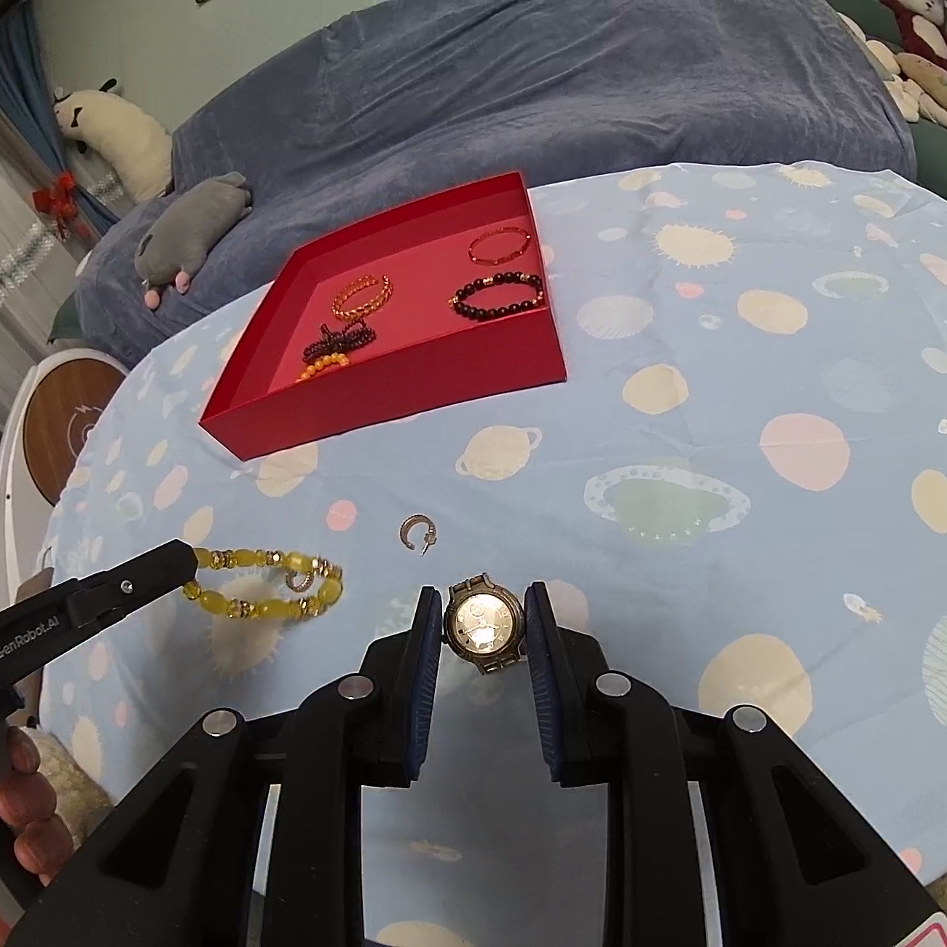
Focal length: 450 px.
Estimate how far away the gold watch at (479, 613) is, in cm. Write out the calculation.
Real size: about 2.6 cm
Endpoints: (466, 581), (501, 668)
Size in the image = sqrt((501 - 466)^2 + (668 - 581)^2) = 94 px
Distance = focal length * real size / size in the image = 450 * 2.6 / 94 = 12.4 cm
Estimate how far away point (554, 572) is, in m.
0.185
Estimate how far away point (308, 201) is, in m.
0.862
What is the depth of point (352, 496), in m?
0.245
